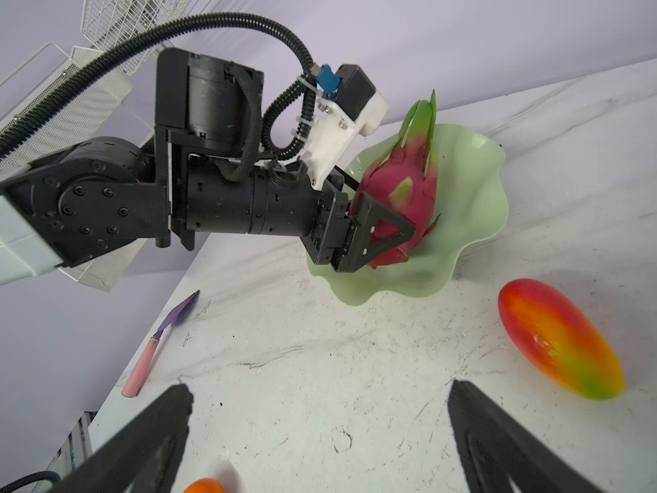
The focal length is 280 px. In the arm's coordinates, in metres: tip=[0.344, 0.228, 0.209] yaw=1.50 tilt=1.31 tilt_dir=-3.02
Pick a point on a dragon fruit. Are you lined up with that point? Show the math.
Dragon fruit: pixel (399, 180)
Going straight down, the gripper lands at: (462, 467)
Gap right in the picture ≈ 0.038 m, after correcting for the viewing angle (in raw pixels, the point is left of the landing spot)
Gap up in the picture ≈ 0.198 m
Picture right, in the arm's axes = (cos(yaw), sin(yaw)) = (cos(1.50), sin(1.50)) = (0.071, 0.997)
Picture up, in the arm's axes = (-sin(yaw), cos(yaw)) = (-0.997, 0.071)
Move = gap right × picture right + gap up × picture up = 0.038 × (0.071, 0.997) + 0.198 × (-0.997, 0.071) = (-0.195, 0.052) m
Target = tip + move = (0.344, 0.228) + (-0.195, 0.052) = (0.149, 0.280) m
Length of the move = √((-0.195)² + 0.052²) = 0.202 m
Lined up (within 0.02 m)? 0.202 ≥ 0.02, so no
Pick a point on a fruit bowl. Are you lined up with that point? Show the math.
Fruit bowl: pixel (470, 194)
Going straight down, the gripper lands at: (462, 467)
Gap right in the picture ≈ 0.093 m
Gap up in the picture ≈ 0.203 m
Picture right, in the arm's axes = (cos(yaw), sin(yaw)) = (cos(1.50), sin(1.50)) = (0.071, 0.997)
Picture up, in the arm's axes = (-sin(yaw), cos(yaw)) = (-0.997, 0.071)
Move = gap right × picture right + gap up × picture up = 0.093 × (0.071, 0.997) + 0.203 × (-0.997, 0.071) = (-0.196, 0.107) m
Target = tip + move = (0.344, 0.228) + (-0.196, 0.107) = (0.148, 0.335) m
Length of the move = √((-0.196)² + 0.107²) = 0.223 m
Lined up (within 0.02 m)? 0.223 ≥ 0.02, so no
